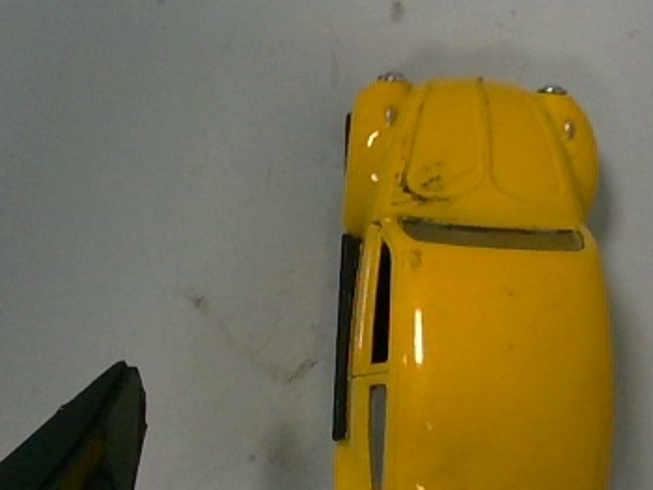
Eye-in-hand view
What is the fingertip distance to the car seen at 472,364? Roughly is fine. 1 cm
